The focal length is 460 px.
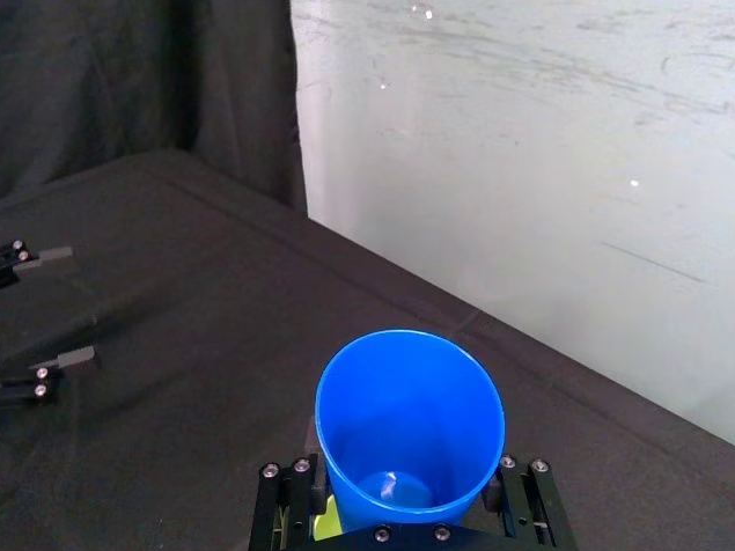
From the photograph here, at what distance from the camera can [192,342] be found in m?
0.406

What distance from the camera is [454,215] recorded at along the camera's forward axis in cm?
74.6

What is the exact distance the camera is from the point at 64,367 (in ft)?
0.836

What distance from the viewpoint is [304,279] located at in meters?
0.472

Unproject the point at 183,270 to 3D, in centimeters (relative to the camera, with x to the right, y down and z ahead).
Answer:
(-19.7, -0.5, 48.8)

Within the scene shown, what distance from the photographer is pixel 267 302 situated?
1.462 feet

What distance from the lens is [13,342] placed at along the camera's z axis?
16.14 inches

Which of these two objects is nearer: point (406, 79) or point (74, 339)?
point (74, 339)

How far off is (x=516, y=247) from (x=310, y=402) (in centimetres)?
45.0

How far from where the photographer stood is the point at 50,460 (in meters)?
0.321

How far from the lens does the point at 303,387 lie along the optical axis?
1.202 feet

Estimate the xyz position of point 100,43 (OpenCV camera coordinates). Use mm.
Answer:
(-352, -306, 603)

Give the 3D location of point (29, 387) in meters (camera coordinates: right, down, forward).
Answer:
(-0.183, 0.061, 0.245)

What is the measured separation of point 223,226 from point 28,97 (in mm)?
313

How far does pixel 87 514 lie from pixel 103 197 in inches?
17.59

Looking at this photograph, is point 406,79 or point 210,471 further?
point 406,79

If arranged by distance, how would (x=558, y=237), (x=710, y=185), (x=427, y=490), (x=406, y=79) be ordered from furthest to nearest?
(x=406, y=79) > (x=558, y=237) > (x=710, y=185) > (x=427, y=490)

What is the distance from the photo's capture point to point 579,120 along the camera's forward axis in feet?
1.768

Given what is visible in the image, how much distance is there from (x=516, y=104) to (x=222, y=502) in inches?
21.65

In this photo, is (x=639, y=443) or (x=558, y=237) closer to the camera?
(x=639, y=443)

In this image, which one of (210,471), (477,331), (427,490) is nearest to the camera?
(427,490)

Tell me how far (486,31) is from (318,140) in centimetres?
41.9

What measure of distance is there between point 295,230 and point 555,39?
369 mm
